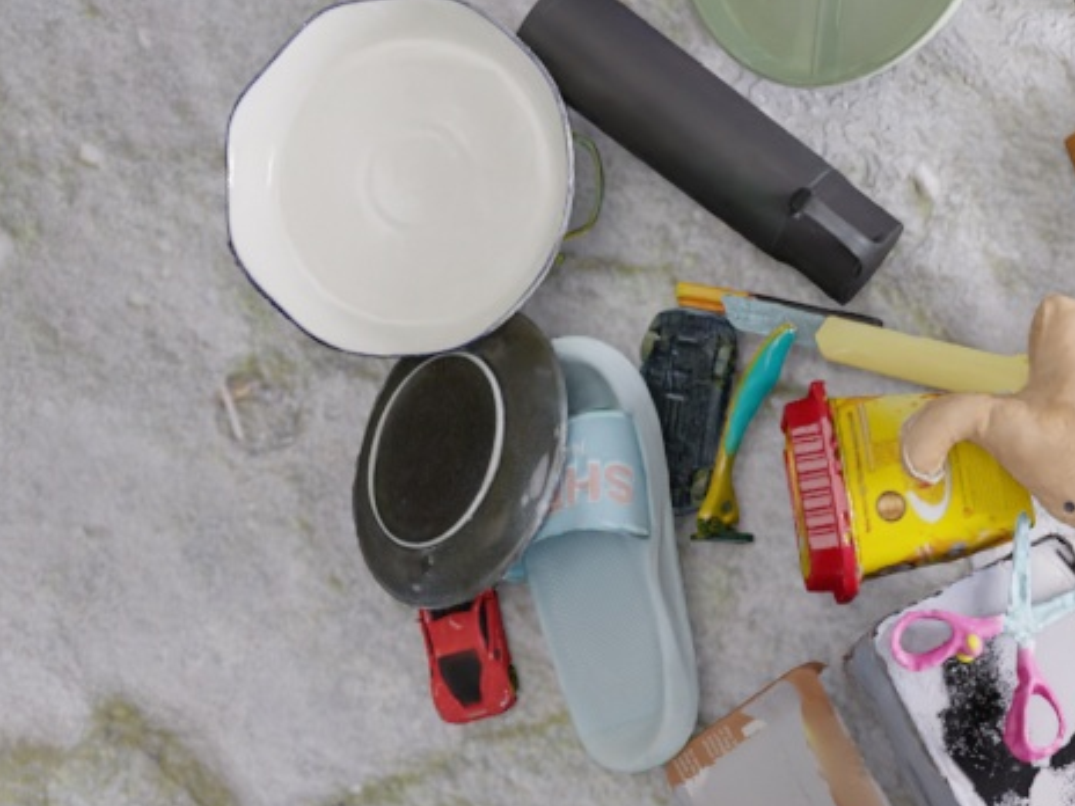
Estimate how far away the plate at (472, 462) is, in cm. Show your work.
Opposite edges: (516, 315), (442, 610)
Physical size parallel to the image plane: about 17.2 cm
Apparent size = sqrt((516 - 442)^2 + (610 - 315)^2) = 304 px
Focal length: about 2130 px
Depth = focal length * physical size / apparent size = 2130 * 17.2 / 304 = 120.5 cm
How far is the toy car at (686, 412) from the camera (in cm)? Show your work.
Opposite edges: (724, 318), (673, 512)
Physical size parallel to the image plane: about 11.6 cm
Apparent size = sqrt((724 - 673)^2 + (512 - 318)^2) = 201 px
Depth = focal length * physical size / apparent size = 2130 * 11.6 / 201 = 122.9 cm
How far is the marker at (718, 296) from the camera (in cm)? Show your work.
Opposite edges: (673, 293), (879, 324)
Physical size parallel to the image plane: about 12.1 cm
Apparent size = sqrt((879 - 673)^2 + (324 - 293)^2) = 208 px
Depth = focal length * physical size / apparent size = 2130 * 12.1 / 208 = 123.9 cm
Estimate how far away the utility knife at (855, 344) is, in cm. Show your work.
Opposite edges: (720, 311), (1028, 379)
Physical size parallel to the image plane: about 17.9 cm
Apparent size = sqrt((1028 - 720)^2 + (379 - 311)^2) = 315 px
Depth = focal length * physical size / apparent size = 2130 * 17.9 / 315 = 121.0 cm
